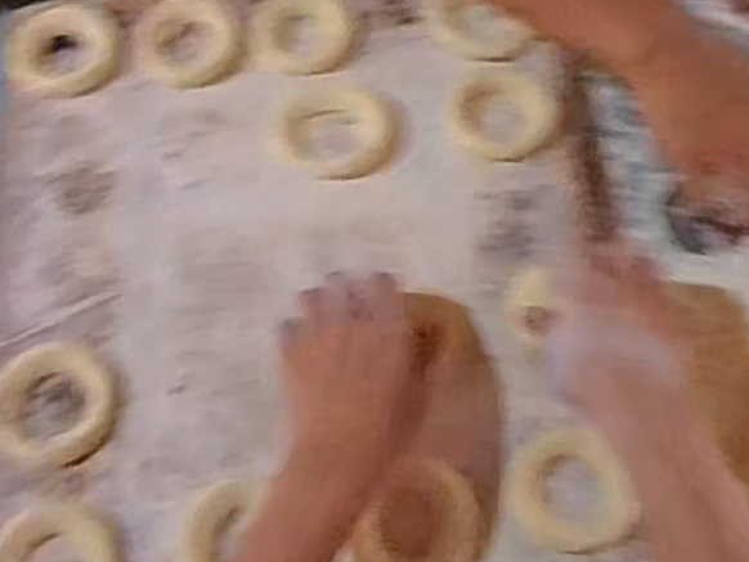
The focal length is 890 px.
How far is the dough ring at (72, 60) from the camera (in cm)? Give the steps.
Edge pixels: (4, 49), (122, 49)
Physical size ≈ 9.1 cm
Size in the image = 122 - 4 = 118 px
Depth = focal length · physical size / size in the image = 890 · 9.1 / 118 = 68.6 cm
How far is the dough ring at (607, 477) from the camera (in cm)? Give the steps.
Edge pixels: (506, 501), (637, 501)
Physical size ≈ 8.1 cm
Size in the image = 637 - 506 = 131 px
Depth = focal length · physical size / size in the image = 890 · 8.1 / 131 = 55.0 cm
